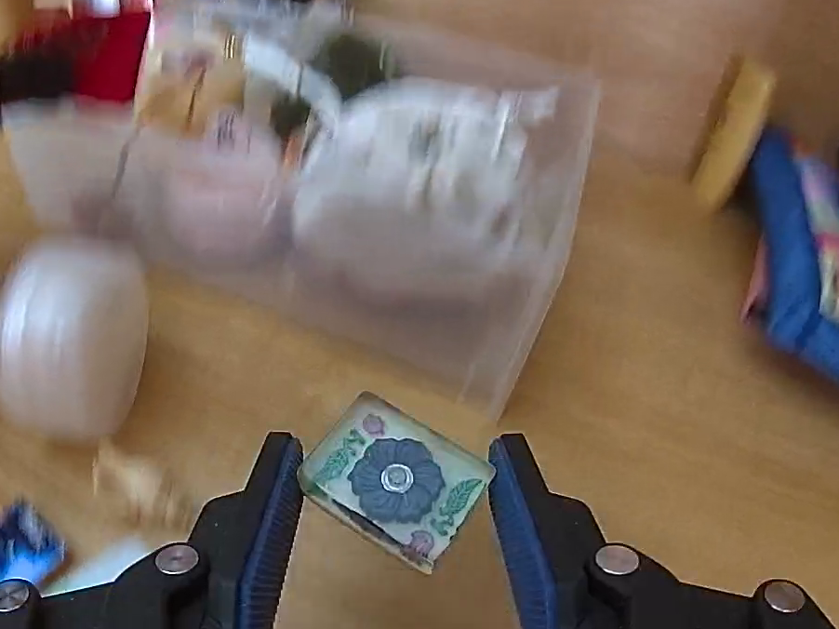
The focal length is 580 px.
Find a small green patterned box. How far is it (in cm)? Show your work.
Pixel: (381, 471)
Endpoints: (325, 436), (462, 521)
Span in the image = √((462 − 325)² + (521 − 436)²) = 161 px
Actual span ≈ 3.1 cm
Depth = focal length × actual span / span in the image = 580 × 3.1 / 161 = 11.2 cm
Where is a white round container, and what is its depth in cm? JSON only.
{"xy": [72, 307], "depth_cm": 14.9}
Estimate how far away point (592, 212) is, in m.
0.314
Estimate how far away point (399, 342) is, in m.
0.212
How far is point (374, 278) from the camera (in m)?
0.193
